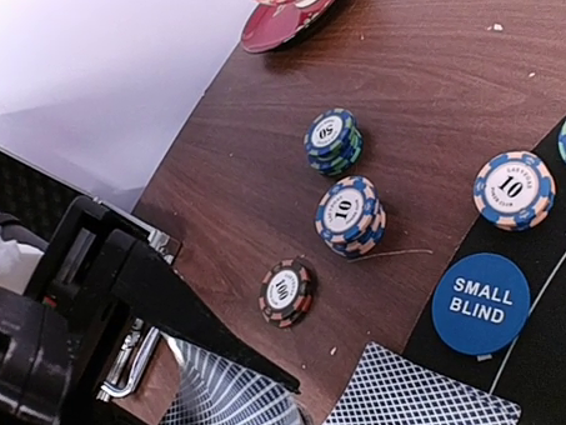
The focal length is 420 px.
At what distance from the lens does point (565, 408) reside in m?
0.132

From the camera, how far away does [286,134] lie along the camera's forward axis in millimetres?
353

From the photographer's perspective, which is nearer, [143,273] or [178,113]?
[143,273]

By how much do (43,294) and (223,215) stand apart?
246mm

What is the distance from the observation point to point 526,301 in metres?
0.162

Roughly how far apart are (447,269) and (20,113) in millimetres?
504

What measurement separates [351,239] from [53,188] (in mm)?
411

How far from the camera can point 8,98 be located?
17.17 inches

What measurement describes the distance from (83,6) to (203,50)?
0.183 m

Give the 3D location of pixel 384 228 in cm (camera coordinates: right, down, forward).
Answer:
(5.9, 0.9, 24.3)

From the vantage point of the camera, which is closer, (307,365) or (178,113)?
(307,365)

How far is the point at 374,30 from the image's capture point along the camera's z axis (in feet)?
1.107

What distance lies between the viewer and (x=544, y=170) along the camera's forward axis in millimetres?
175

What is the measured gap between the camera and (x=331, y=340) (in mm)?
232

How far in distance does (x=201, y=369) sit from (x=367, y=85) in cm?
24.7

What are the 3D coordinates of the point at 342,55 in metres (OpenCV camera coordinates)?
(0.052, -0.137, 0.353)

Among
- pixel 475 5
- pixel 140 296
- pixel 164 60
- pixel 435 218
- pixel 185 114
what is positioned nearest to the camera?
pixel 140 296

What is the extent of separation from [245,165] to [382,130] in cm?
14.0

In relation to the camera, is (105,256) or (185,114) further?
(185,114)

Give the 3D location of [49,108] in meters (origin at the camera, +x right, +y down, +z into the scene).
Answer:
(-0.295, -0.135, 0.471)

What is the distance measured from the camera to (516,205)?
179 mm

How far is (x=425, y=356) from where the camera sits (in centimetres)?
18.7

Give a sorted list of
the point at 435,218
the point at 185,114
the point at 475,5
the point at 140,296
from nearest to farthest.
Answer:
1. the point at 140,296
2. the point at 435,218
3. the point at 475,5
4. the point at 185,114
